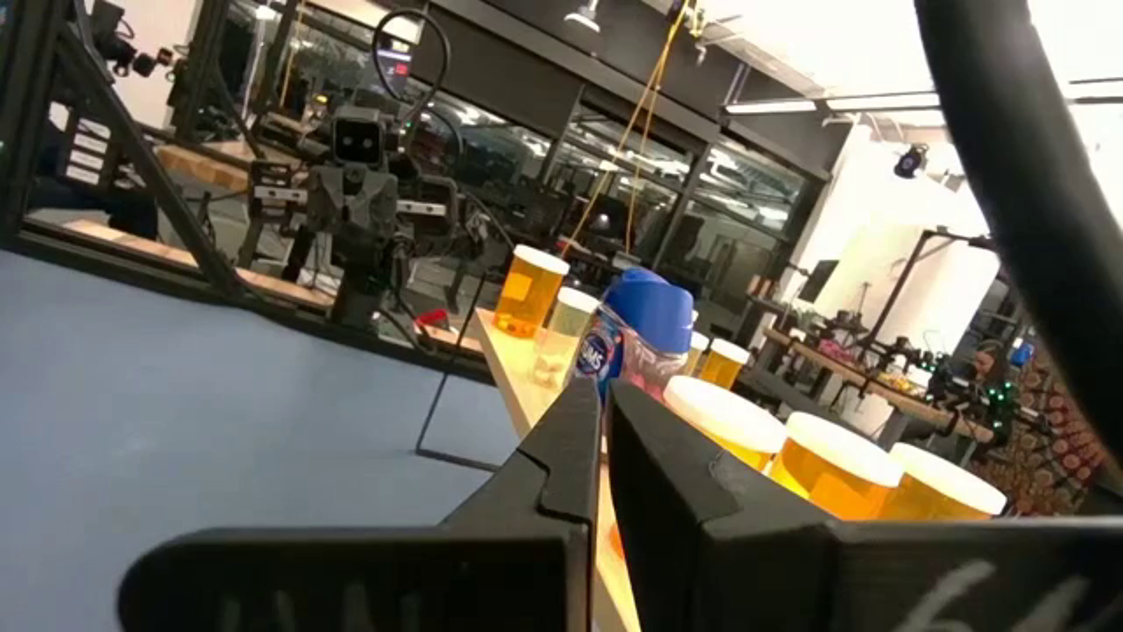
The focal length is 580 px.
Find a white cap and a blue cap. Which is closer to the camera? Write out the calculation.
White cap: pixel (950, 480), depth ≈ 25.7 cm
Blue cap: pixel (653, 306), depth ≈ 29.0 cm
Depths: 25.7 < 29.0
Answer: white cap
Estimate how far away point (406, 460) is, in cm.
51.0
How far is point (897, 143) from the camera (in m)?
3.885
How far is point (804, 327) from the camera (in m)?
3.697
